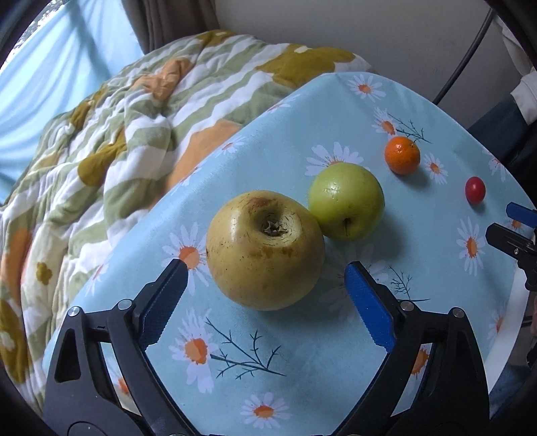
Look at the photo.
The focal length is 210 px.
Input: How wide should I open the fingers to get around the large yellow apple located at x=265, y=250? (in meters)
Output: 0.06 meters
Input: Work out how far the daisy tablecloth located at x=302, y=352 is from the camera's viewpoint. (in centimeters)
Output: 12 centimeters
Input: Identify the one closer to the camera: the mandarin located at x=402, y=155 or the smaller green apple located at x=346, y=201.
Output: the smaller green apple
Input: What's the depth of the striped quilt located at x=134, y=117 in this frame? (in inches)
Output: 16 inches
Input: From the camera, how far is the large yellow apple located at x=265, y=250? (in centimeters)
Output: 9 centimeters
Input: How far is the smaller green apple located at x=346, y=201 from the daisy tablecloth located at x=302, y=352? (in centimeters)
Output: 11 centimeters
